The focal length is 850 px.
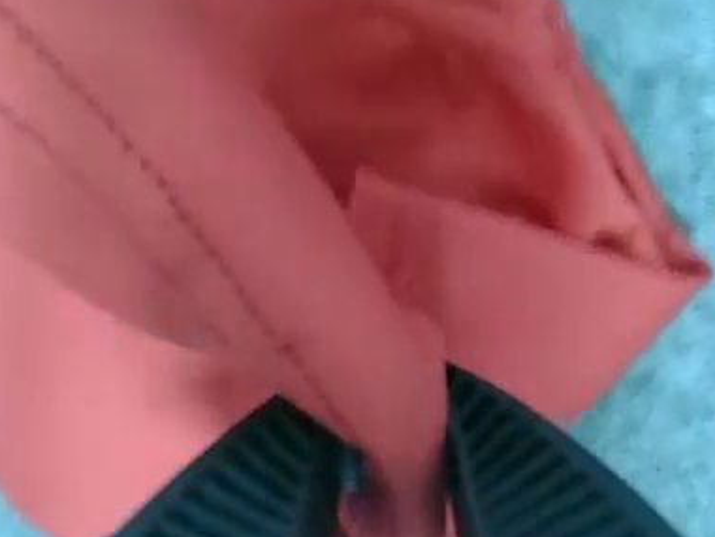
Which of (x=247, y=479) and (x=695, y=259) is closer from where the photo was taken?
(x=247, y=479)

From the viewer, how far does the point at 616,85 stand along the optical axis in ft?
0.62

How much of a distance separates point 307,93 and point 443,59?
0.097 ft

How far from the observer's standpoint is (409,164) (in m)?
0.18

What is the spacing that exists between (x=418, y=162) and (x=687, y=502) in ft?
0.36

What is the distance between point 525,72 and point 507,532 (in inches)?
4.20

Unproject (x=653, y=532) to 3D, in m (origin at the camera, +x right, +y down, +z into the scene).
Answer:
(0.031, 0.027, 0.088)

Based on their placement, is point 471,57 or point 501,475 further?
point 471,57

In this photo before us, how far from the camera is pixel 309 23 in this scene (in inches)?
7.02

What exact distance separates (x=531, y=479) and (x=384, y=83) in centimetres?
10.3

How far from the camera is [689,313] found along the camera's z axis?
19.9 cm

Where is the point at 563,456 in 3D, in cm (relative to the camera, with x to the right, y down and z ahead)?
(2.5, 2.3, 10.2)

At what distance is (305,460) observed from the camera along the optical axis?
10.9 cm

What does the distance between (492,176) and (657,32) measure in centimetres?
5.3

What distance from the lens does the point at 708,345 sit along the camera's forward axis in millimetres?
200

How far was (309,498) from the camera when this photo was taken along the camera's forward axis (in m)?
0.10

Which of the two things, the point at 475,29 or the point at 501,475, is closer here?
the point at 501,475

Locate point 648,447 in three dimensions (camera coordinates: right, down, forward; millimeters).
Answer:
(72, 44, 207)

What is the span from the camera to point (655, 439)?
0.21 m

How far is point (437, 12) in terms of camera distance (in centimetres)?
17.3
